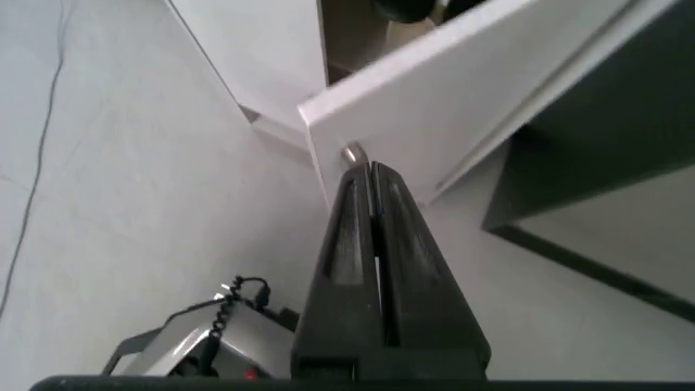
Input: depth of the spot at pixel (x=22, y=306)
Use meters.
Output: Estimated at 1.027 meters.
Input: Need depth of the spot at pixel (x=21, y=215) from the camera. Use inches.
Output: Depth: 42.1 inches.
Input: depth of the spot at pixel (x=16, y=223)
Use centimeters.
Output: I'd estimate 106.7 centimeters.
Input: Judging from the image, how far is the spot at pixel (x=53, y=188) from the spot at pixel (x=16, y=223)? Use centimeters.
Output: approx 14.7 centimeters
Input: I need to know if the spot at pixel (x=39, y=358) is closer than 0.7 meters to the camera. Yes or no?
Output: no
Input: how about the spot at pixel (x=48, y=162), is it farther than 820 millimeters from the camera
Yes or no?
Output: yes
